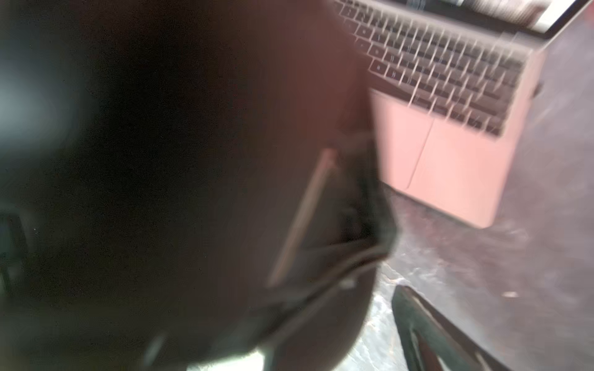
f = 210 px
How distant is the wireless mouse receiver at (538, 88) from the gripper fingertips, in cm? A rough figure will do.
36 cm

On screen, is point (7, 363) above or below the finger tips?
below

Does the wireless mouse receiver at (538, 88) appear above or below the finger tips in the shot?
above

